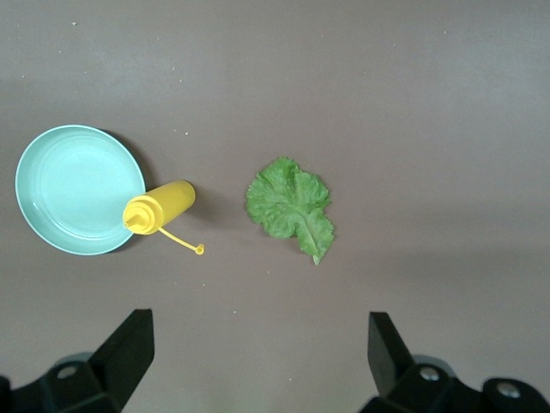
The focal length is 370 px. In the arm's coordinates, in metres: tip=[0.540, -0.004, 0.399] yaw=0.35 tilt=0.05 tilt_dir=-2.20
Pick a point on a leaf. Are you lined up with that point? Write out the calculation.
Leaf: at (287, 198)
Spot straight below the gripper: (289, 189)
Gap right in the picture ≈ -0.003 m
Gap up in the picture ≈ -0.014 m
Picture right, in the arm's axes = (cos(yaw), sin(yaw)) = (cos(0.35), sin(0.35)) = (0.939, 0.343)
Picture up, in the arm's axes = (-sin(yaw), cos(yaw)) = (-0.343, 0.939)
Move = gap right × picture right + gap up × picture up = -0.003 × (0.939, 0.343) + (-0.014) × (-0.343, 0.939) = (0.002, -0.014) m
New position = tip + move = (0.540, -0.004) + (0.002, -0.014) = (0.542, -0.018) m
Distance to move = √(0.002² + (-0.014)²) = 0.014 m
Lined up (within 0.02 m)? 0.014 < 0.02, so yes
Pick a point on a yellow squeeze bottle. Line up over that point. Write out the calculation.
Yellow squeeze bottle: at (152, 209)
Spot straight below the gripper: (289, 189)
Gap right in the picture ≈ -0.151 m
Gap up in the picture ≈ 0.001 m
Picture right, in the arm's axes = (cos(yaw), sin(yaw)) = (cos(0.35), sin(0.35)) = (0.939, 0.343)
Picture up, in the arm's axes = (-sin(yaw), cos(yaw)) = (-0.343, 0.939)
Move = gap right × picture right + gap up × picture up = -0.151 × (0.939, 0.343) + 0.001 × (-0.343, 0.939) = (-0.142, -0.051) m
New position = tip + move = (0.540, -0.004) + (-0.142, -0.051) = (0.398, -0.055) m
Distance to move = √((-0.142)² + (-0.051)²) = 0.151 m
Lined up before moving (within 0.02 m)? 0.151 ≥ 0.02, so no
